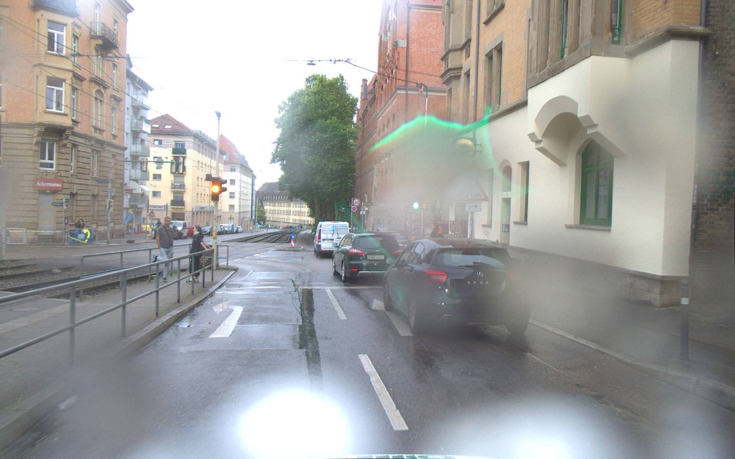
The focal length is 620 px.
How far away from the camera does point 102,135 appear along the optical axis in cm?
4937

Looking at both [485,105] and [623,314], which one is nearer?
[623,314]

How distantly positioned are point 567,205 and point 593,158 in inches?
50.3

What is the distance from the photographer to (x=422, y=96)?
161 feet

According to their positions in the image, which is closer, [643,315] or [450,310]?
[450,310]

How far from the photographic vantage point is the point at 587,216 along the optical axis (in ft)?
49.1

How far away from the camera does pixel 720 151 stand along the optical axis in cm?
1111

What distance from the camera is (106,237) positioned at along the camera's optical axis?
51.0 m

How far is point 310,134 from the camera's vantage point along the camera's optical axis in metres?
76.4

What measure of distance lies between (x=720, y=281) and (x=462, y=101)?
16.6 m

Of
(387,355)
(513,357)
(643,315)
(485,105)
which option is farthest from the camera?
(485,105)

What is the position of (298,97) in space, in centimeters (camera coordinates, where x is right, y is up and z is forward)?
(-908, 1488, 7523)

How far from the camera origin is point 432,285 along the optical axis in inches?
344

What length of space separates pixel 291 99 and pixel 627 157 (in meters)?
65.7

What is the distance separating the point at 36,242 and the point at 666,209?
133 ft

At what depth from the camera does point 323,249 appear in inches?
1256

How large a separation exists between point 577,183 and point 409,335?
7950 mm

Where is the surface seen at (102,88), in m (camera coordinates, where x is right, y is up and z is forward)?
(-21.23, 10.25, 48.36)

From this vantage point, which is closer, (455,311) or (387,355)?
(387,355)

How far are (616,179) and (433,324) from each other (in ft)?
21.2

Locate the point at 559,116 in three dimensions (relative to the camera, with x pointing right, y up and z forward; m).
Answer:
(4.29, 2.42, 14.27)

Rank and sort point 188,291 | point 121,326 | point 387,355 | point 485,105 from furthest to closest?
point 485,105
point 188,291
point 121,326
point 387,355

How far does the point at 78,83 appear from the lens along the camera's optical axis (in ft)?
144
